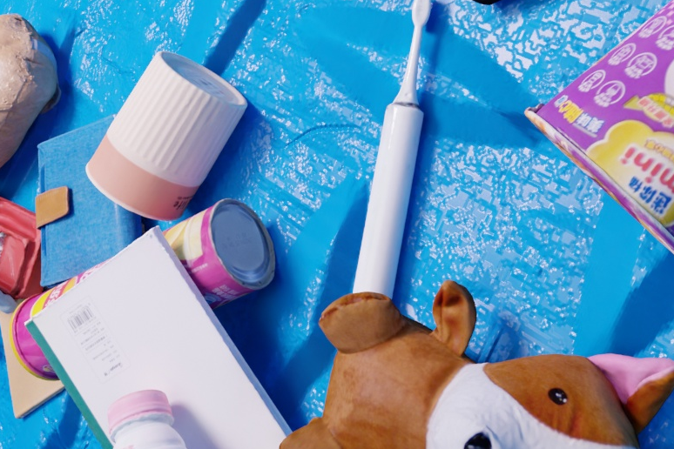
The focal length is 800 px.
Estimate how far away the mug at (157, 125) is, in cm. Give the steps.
Edge pixels: (207, 68), (124, 209)
True size across the line of sight ≈ 12.8 cm
Apparent size = sqrt((207 - 124)^2 + (209 - 68)^2) = 164 px
Distance from the camera = focal length * true size / apparent size = 800 * 12.8 / 164 = 62.4 cm
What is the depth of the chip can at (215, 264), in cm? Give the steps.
Edge pixels: (16, 356), (266, 230)
True size across the line of sight ≈ 21.0 cm
Apparent size = sqrt((266 - 16)^2 + (356 - 230)^2) = 280 px
Distance from the camera = focal length * true size / apparent size = 800 * 21.0 / 280 = 60.0 cm
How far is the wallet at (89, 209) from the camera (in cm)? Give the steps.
Edge pixels: (112, 116), (45, 287)
True size across the line of sight ≈ 15.6 cm
Apparent size = sqrt((112 - 45)^2 + (287 - 116)^2) = 184 px
Distance from the camera = focal length * true size / apparent size = 800 * 15.6 / 184 = 67.8 cm
